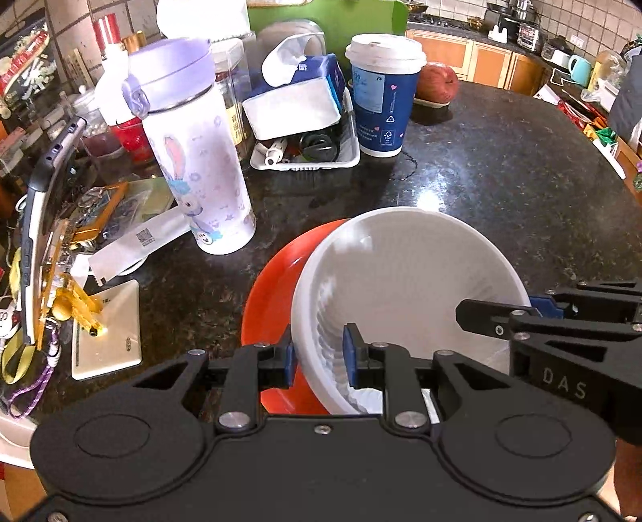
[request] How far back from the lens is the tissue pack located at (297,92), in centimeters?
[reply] Close to 29.2 centimeters.
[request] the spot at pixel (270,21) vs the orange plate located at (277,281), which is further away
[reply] That's the spot at pixel (270,21).
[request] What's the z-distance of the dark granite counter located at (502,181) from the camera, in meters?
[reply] Approximately 0.347 meters.
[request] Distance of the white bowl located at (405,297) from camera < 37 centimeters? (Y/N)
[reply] Y
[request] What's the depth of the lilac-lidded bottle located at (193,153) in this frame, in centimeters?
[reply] The depth is 19.5 centimeters.
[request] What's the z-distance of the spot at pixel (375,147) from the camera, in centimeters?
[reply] Around 36.1 centimeters.
